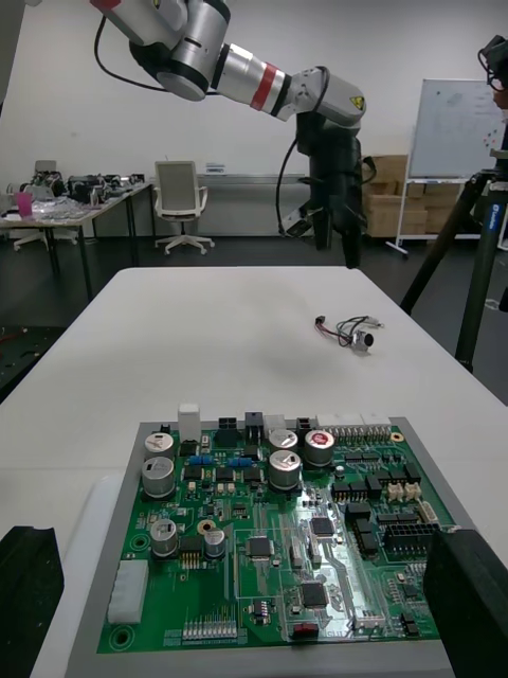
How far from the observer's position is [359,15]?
432.1 centimetres

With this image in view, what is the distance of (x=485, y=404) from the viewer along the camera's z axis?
0.596 m

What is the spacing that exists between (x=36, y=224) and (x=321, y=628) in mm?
2487

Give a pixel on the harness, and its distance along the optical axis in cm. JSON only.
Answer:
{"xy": [348, 329], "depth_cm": 83.5}

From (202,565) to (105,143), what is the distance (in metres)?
5.271

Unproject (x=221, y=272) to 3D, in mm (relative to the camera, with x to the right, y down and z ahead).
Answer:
(-76, -195, 1206)

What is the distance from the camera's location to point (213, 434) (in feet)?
0.923

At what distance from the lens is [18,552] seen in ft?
0.291

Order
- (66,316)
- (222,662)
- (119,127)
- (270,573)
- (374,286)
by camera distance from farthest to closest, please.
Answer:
1. (119,127)
2. (66,316)
3. (374,286)
4. (270,573)
5. (222,662)

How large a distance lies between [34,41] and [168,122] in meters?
1.552

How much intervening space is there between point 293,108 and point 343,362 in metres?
0.427

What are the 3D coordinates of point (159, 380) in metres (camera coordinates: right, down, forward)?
(-0.137, 0.063, 0.645)

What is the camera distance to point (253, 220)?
528.5 centimetres

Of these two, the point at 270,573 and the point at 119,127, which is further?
the point at 119,127

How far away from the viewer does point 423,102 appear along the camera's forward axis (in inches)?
159.07

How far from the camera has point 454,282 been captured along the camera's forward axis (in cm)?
388.2

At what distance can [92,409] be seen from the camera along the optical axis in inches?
22.51

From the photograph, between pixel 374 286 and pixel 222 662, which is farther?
pixel 374 286

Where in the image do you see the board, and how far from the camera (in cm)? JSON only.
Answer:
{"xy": [275, 530], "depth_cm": 21.2}
